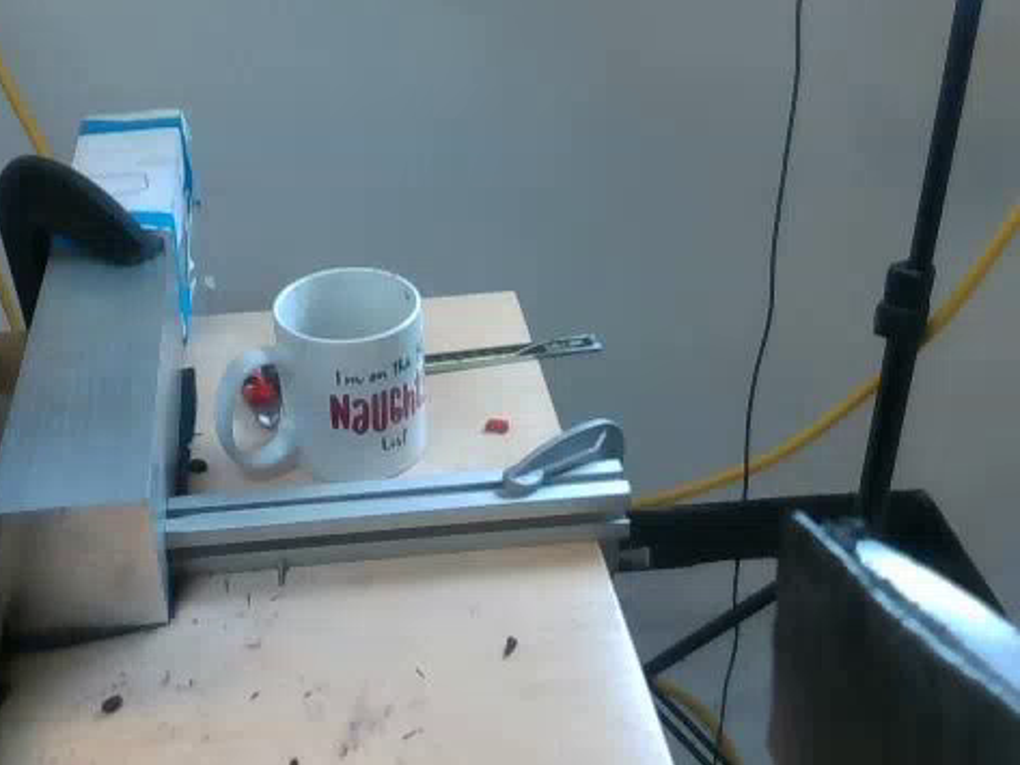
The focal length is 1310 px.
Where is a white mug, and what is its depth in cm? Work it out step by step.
Location: (346, 356)
Endpoints: (225, 373), (423, 373)
Size in pixels = 423 − 225 = 198 px
Physical size ≈ 11.0 cm
Depth = focal length × physical size ÷ size in pixels = 1310 × 11.0 ÷ 198 = 72.8 cm
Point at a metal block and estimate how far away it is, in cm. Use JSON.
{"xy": [87, 453], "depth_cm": 63.9}
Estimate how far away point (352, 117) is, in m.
1.353
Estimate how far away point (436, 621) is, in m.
0.643
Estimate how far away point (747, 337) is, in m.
1.524
